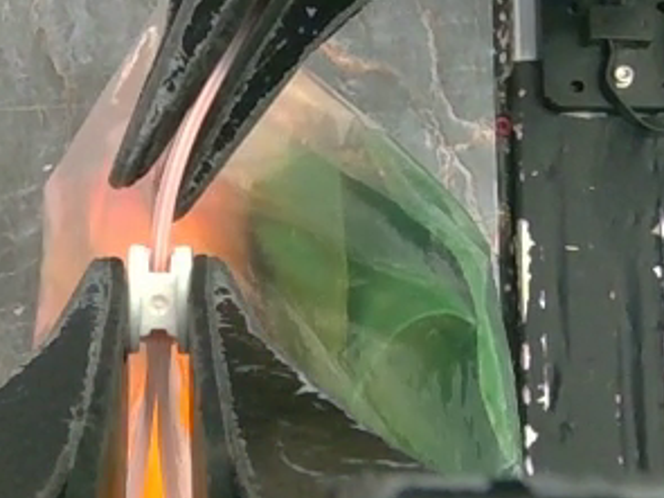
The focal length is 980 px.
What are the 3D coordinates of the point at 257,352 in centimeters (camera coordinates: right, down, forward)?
(-0.8, 1.1, 10.5)

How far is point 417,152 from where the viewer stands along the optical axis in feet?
1.540

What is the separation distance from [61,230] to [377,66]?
172 mm

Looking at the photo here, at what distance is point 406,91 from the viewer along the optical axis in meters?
0.476

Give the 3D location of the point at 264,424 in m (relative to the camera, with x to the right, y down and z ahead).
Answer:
(-0.006, 0.015, 0.087)

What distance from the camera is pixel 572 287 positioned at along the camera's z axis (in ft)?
1.493

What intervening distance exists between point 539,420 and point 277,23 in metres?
0.341

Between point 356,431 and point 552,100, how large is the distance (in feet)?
1.315

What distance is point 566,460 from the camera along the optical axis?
441 mm

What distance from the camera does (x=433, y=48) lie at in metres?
0.480

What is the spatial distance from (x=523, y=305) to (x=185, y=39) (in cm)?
34.0

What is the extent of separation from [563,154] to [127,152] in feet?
1.136

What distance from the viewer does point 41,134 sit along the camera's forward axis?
475 mm

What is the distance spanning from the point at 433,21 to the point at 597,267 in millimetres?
138

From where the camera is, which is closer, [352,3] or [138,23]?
[352,3]

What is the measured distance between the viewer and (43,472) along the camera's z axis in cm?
7.2

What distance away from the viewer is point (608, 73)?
461 millimetres

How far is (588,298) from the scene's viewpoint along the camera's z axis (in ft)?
1.489

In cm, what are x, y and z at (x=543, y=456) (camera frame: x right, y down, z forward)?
(8.7, 8.6, 44.1)
